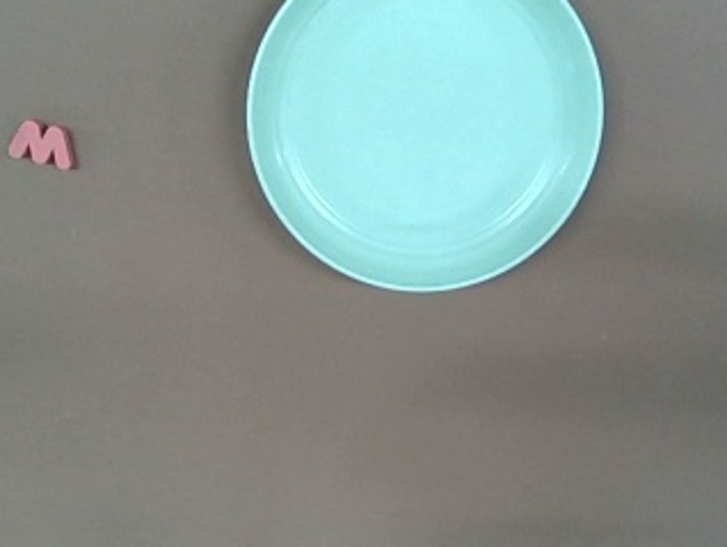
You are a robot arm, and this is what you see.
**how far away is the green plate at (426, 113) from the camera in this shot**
~51.1 cm

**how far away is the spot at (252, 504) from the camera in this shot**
~60.1 cm

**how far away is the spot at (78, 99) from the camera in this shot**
~51.6 cm

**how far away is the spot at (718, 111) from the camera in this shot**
~51.6 cm

